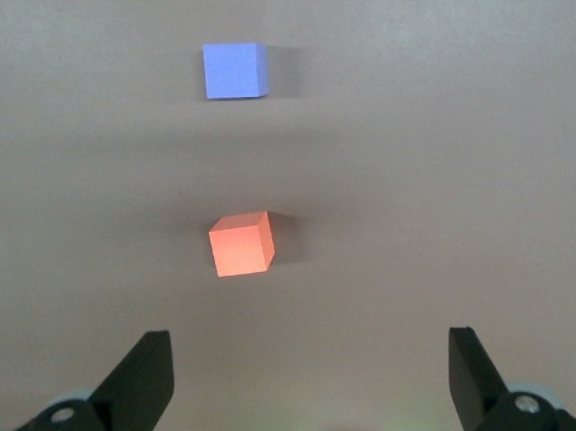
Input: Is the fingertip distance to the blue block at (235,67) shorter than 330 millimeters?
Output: Nope
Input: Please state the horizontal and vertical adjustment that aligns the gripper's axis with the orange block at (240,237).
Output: Left by 109 millimeters, down by 74 millimeters
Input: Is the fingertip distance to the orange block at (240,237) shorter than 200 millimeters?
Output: Nope
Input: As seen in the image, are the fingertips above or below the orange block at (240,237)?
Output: Below
